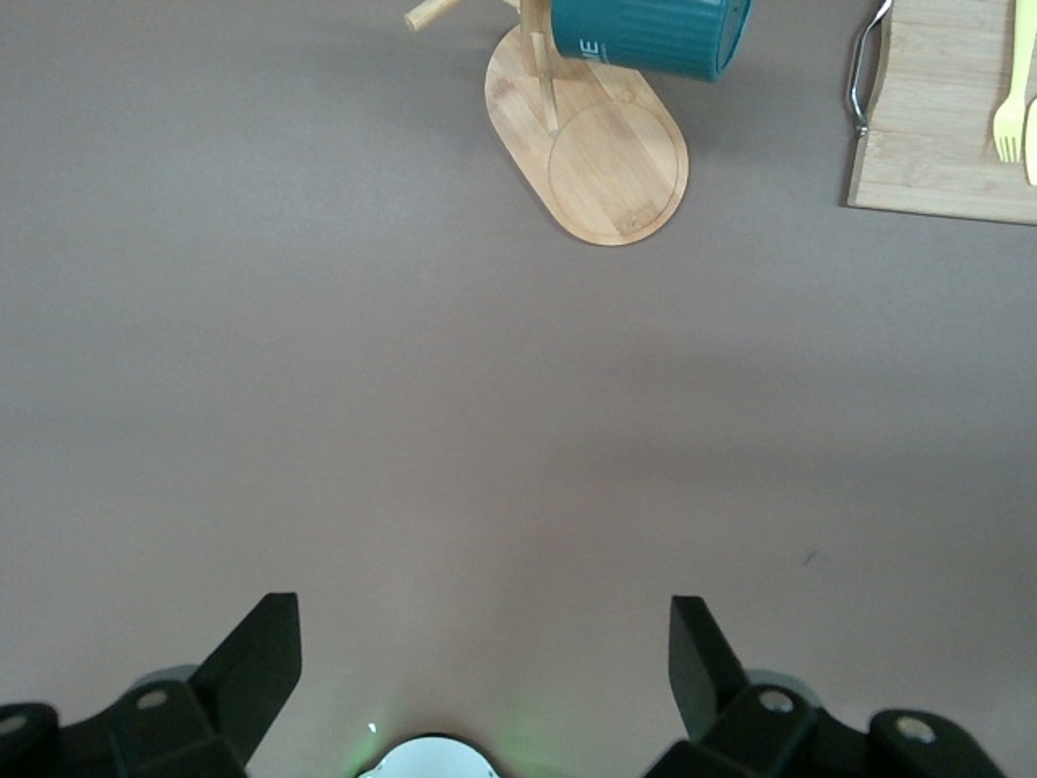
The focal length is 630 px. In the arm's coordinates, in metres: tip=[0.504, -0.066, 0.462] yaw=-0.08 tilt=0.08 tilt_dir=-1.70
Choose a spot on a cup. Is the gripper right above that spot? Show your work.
Cup: pixel (648, 33)
Spot straight below the gripper: (515, 379)
Offset right in the picture ~ 0.082 m
Offset up in the picture ~ 0.223 m
Picture right, in the arm's axes = (cos(yaw), sin(yaw)) = (cos(-0.08), sin(-0.08)) = (0.997, -0.080)
Picture up, in the arm's axes = (-sin(yaw), cos(yaw)) = (0.080, 0.997)
Move = offset right * picture right + offset up * picture up = 0.082 * (0.997, -0.080) + 0.223 * (0.080, 0.997) = (0.100, 0.216) m
New position = tip + move = (0.504, -0.066) + (0.100, 0.216) = (0.604, 0.150) m
Length of the move = sqrt(0.100**2 + 0.216**2) = 0.238 m
Lined up (within 0.02 m)? 0.238 >= 0.02, so no
